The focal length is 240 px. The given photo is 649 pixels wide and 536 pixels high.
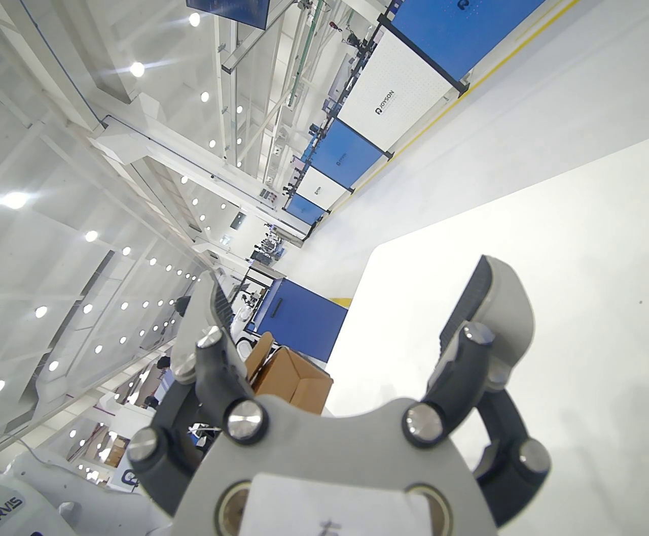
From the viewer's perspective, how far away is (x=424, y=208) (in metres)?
2.222

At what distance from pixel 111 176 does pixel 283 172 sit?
3.458 metres

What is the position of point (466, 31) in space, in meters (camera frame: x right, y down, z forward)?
(1.281, -2.118, 2.203)

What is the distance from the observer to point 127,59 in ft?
9.342

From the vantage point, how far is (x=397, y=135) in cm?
369.1

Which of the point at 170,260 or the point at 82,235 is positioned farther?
the point at 170,260

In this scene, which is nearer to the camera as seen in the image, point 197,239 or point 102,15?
point 102,15

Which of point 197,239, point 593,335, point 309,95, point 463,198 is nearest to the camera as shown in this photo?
point 593,335

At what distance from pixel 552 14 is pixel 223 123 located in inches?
216.88

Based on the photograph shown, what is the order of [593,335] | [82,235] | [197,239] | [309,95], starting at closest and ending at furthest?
[593,335], [82,235], [309,95], [197,239]

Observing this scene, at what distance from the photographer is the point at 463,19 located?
211.4 centimetres

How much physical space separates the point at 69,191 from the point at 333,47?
4902mm

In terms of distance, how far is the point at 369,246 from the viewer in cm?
290.5

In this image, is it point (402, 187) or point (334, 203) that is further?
point (334, 203)

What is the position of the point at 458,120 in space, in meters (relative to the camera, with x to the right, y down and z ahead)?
(1.323, -1.403, 2.513)

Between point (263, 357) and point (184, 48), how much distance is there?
5172mm

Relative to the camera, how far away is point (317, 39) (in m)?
4.314

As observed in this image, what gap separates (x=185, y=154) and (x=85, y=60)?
5.186ft

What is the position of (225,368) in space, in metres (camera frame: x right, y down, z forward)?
(-0.031, 0.034, 0.071)

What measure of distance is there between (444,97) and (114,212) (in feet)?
18.408

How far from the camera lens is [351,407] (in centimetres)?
61.6

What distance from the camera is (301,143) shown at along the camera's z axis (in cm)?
568.8

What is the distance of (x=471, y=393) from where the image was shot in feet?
0.209
